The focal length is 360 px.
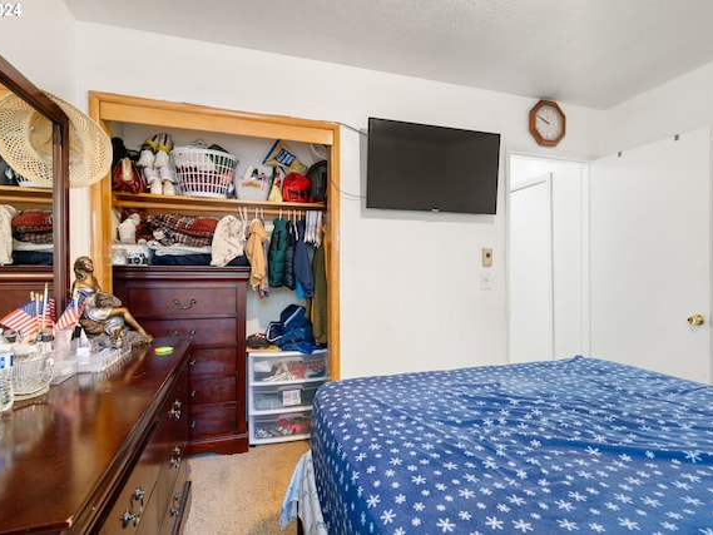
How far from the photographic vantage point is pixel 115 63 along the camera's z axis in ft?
6.53

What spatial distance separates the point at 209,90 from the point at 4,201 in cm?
128

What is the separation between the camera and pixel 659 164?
2.37m

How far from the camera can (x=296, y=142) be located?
2.52 meters

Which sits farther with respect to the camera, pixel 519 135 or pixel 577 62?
pixel 519 135

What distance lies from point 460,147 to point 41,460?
249 cm

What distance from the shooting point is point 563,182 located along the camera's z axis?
124 inches

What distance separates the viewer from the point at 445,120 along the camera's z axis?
255 cm

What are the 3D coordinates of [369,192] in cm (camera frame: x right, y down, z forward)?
(8, -49, 232)

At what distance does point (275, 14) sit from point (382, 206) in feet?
3.88

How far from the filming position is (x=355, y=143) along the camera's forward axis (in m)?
2.38

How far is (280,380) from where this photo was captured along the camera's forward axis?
2.48 meters

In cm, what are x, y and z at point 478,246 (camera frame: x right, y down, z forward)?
(90, -16, 263)

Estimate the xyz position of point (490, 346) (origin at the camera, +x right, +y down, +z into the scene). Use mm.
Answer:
(998, 586, 2642)

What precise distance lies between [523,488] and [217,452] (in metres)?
2.07

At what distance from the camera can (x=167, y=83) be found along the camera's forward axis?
6.76 feet

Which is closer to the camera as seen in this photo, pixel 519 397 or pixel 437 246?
pixel 519 397

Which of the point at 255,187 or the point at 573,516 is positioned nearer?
the point at 573,516

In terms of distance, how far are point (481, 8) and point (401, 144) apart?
811 millimetres

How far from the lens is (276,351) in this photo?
2494 millimetres

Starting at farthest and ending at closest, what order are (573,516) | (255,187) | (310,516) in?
(255,187)
(310,516)
(573,516)

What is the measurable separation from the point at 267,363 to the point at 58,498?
6.48 feet

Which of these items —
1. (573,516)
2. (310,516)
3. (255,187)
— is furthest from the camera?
(255,187)
